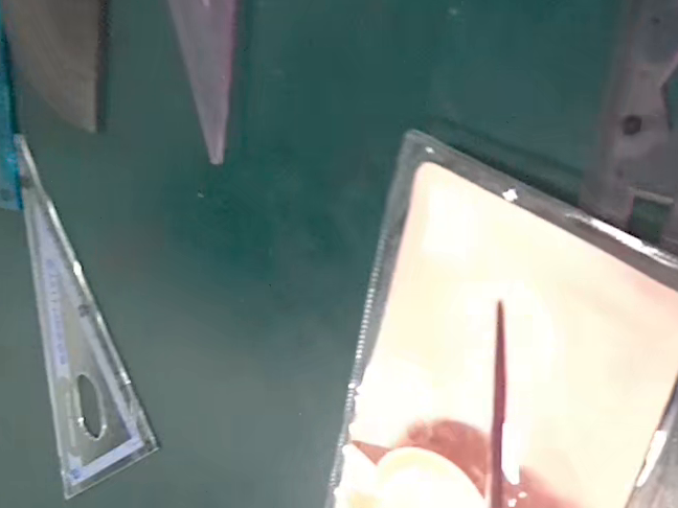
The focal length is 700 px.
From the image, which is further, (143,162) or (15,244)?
(15,244)

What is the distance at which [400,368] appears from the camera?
199mm

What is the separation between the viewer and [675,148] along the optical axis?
0.148 metres

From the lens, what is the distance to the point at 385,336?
20.1 cm

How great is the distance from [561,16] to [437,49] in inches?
1.31

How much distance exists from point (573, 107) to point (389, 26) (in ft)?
0.180

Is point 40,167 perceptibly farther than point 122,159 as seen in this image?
Yes

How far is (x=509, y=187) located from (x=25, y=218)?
20.8cm

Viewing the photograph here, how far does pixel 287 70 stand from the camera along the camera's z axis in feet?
0.708

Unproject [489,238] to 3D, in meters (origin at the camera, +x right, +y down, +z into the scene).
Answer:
(0.039, -0.003, 0.178)

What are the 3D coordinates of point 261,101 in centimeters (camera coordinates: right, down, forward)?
(-2.0, -4.0, 22.3)

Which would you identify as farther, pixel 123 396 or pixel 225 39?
pixel 123 396

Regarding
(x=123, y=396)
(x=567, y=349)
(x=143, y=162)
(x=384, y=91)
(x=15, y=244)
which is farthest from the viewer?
(x=15, y=244)

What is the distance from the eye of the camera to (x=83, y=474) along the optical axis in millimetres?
309

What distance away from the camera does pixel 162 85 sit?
24.9 centimetres

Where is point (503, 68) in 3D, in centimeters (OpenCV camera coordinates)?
(4.1, -4.1, 17.3)

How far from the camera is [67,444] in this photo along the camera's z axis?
312 millimetres

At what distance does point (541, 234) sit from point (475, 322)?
2.9 cm

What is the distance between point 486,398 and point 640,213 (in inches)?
2.40

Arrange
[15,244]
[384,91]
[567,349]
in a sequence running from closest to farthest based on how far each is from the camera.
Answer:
[567,349], [384,91], [15,244]

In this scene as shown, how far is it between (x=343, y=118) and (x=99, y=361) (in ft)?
0.476

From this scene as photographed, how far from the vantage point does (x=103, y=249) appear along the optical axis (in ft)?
0.916

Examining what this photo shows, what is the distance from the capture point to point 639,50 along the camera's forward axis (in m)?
0.152
